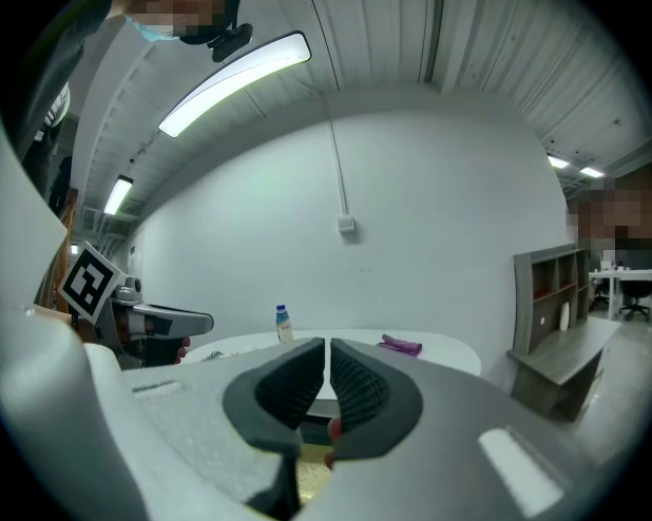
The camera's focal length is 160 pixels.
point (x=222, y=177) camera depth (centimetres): 120.8
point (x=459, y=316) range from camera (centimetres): 71.3
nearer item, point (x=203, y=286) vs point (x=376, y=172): point (x=376, y=172)
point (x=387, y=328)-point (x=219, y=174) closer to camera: point (x=387, y=328)
